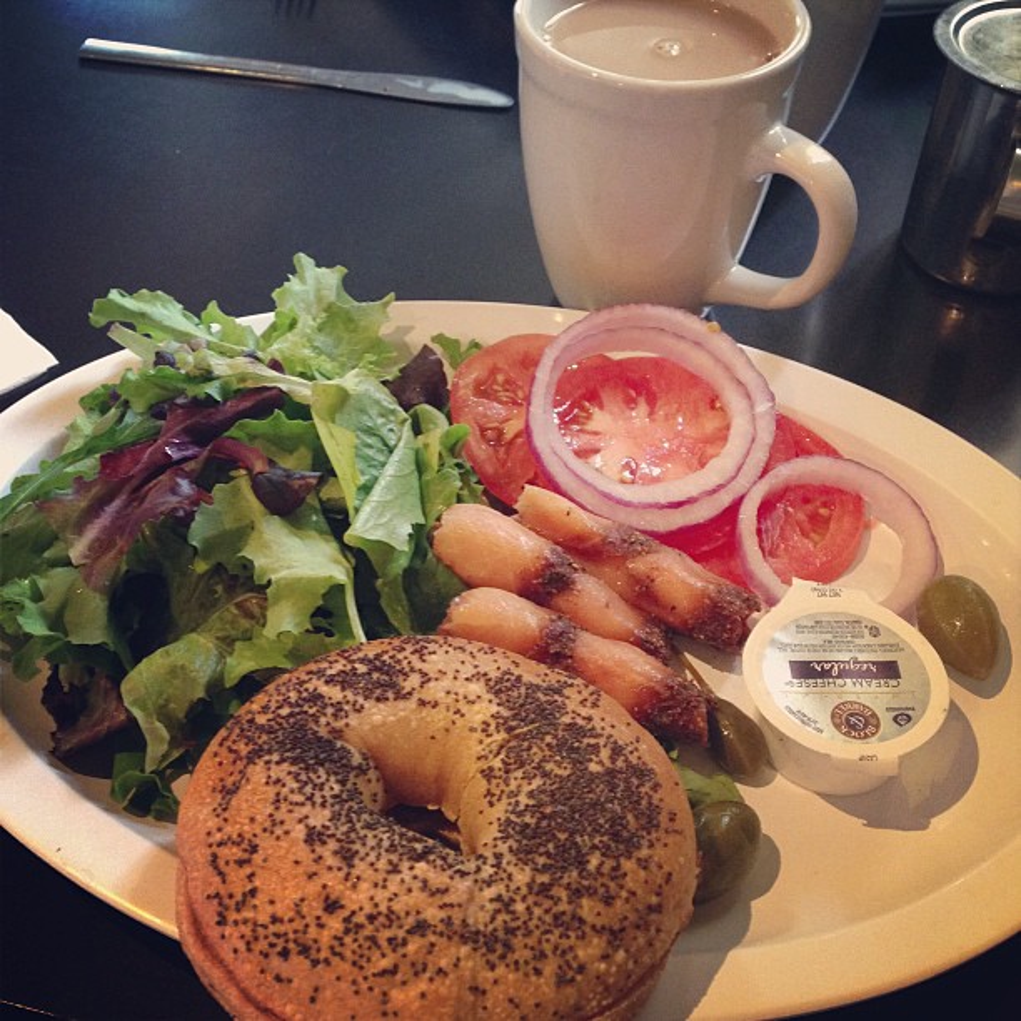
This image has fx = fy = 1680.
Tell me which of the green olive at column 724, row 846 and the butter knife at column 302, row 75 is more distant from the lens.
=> The butter knife.
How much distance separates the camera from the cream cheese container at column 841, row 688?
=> 16.6 inches.
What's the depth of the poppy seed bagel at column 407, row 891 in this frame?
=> 14.3 inches.
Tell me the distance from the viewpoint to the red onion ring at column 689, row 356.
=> 19.4 inches.
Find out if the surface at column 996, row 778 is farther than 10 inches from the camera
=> Yes.
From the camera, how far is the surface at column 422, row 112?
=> 26.7 inches.
